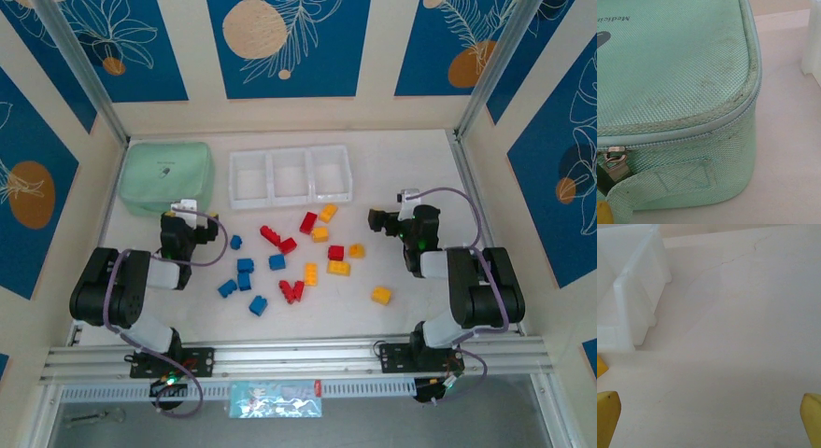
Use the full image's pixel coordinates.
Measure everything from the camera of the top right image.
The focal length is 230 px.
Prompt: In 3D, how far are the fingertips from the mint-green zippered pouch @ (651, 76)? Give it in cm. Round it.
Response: Approximately 8 cm.

